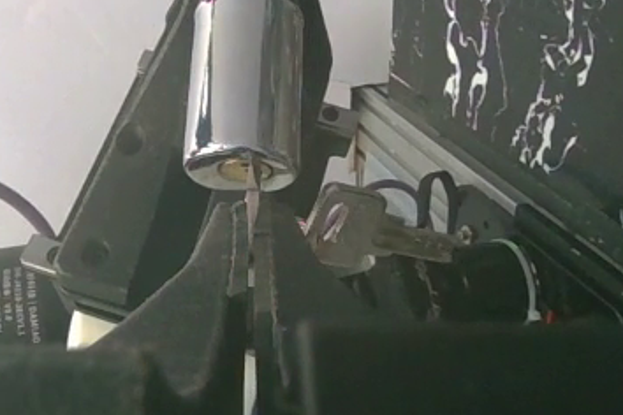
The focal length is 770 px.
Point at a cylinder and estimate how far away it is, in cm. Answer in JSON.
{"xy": [241, 129], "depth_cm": 14.7}
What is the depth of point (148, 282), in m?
0.21
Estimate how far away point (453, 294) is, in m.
0.49
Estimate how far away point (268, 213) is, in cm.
13.2
